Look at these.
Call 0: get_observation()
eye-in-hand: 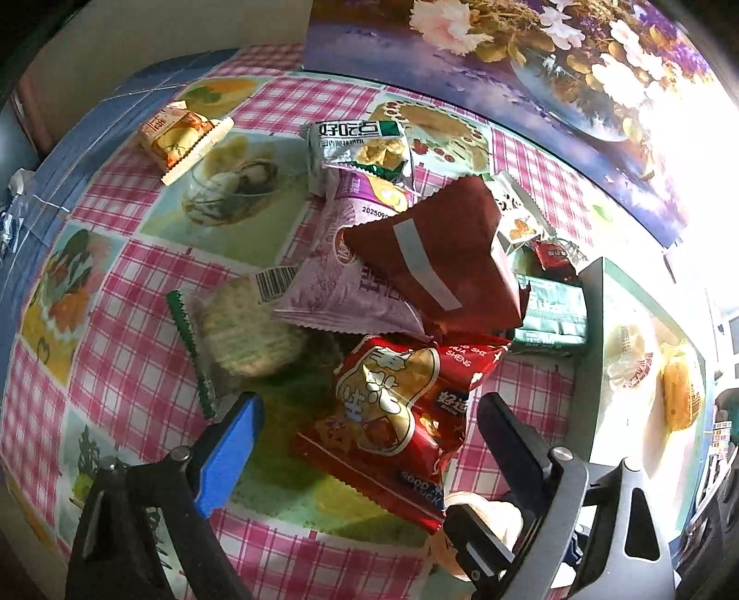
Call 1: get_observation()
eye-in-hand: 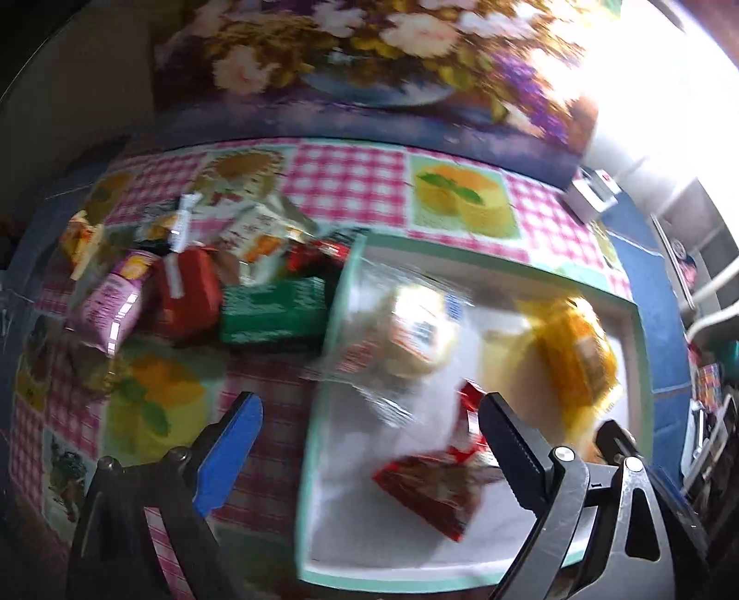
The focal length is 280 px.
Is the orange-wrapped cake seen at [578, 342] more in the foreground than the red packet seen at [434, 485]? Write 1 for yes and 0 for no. 0
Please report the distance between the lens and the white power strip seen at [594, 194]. 25.9 centimeters
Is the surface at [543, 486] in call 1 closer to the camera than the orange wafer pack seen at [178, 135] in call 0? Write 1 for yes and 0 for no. 1
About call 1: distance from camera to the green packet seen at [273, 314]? 17.4 centimeters
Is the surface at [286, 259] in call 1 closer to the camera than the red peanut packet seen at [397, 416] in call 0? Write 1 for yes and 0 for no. 0
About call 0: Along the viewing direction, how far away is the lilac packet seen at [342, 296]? 11.0 centimeters
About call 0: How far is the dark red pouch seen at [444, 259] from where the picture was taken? 9.4 centimeters
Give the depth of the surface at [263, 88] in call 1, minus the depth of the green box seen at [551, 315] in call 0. 9.7 centimeters
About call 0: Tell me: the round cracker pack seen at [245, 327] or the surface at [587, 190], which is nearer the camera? the round cracker pack seen at [245, 327]
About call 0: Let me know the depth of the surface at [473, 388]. 10.1 centimeters
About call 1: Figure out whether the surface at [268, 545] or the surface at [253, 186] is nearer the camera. the surface at [268, 545]
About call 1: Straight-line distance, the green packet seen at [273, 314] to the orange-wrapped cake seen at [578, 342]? 20.9 centimeters
